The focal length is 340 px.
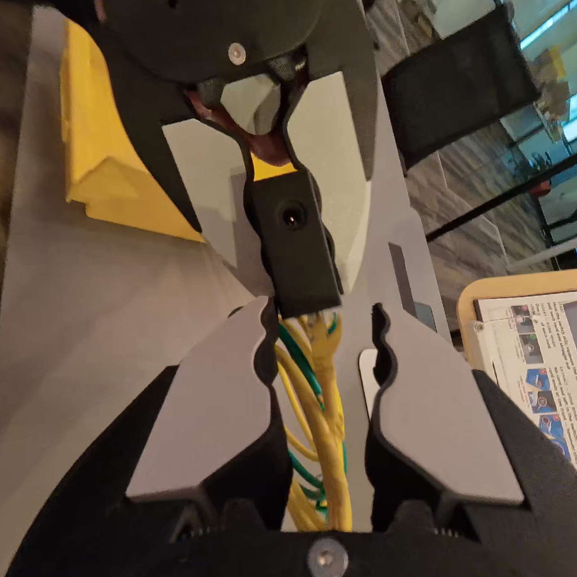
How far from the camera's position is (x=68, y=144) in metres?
0.325

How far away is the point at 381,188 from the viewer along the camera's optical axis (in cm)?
78.9

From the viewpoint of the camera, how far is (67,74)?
1.173 ft

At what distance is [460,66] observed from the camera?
3.972 feet

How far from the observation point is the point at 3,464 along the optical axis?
0.796 ft

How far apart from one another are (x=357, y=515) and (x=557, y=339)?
0.350m

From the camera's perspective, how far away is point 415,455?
0.203ft

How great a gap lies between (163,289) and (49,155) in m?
0.153

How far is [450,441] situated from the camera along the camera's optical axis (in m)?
0.064

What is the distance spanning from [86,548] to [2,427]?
0.267 m

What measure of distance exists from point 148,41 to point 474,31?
1.533m

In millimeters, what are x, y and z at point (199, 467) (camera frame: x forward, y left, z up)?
(64, 17, -36)

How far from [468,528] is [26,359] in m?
0.322

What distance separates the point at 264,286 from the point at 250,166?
5.2 centimetres

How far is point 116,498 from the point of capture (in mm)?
60

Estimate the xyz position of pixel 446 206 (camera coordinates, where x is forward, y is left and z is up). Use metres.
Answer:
(3.114, -1.504, 0.734)

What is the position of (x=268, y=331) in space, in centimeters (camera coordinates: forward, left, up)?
(10.6, 0.5, -1.5)

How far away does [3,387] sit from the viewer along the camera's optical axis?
262 millimetres
